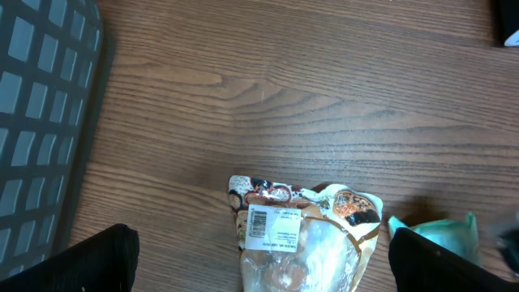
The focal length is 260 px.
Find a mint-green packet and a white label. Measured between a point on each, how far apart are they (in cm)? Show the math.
Mint-green packet: pixel (451, 234), depth: about 23.5 cm
White label: pixel (272, 222), depth: about 24.0 cm
Gap in the image plane: about 16.1 cm
Depth gap = 24.0 - 23.5 = 0.5 cm
Distance = sqrt(gap in the image plane^2 + depth gap^2) = sqrt(16.1^2 + 0.5^2) = 16.1 cm
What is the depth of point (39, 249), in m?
0.226
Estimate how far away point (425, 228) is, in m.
0.243
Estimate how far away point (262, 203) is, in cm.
24.9
